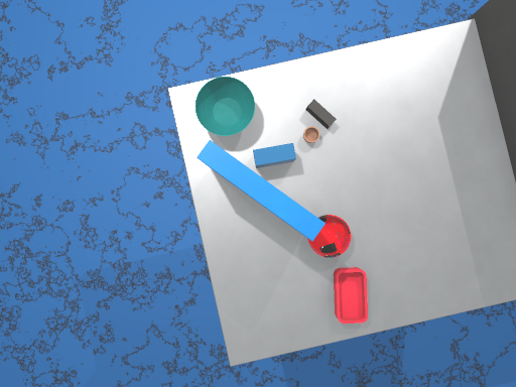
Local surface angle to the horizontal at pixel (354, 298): 0 deg
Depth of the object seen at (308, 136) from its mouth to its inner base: 0.017 m
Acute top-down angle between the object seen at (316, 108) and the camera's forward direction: 48 deg
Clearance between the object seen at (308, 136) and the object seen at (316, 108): 0.020 m
